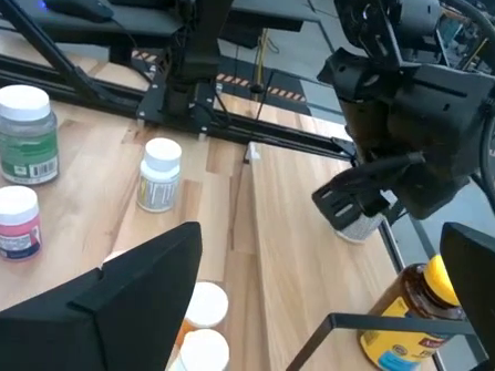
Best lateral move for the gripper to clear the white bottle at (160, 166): right.
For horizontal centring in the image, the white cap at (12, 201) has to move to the right.
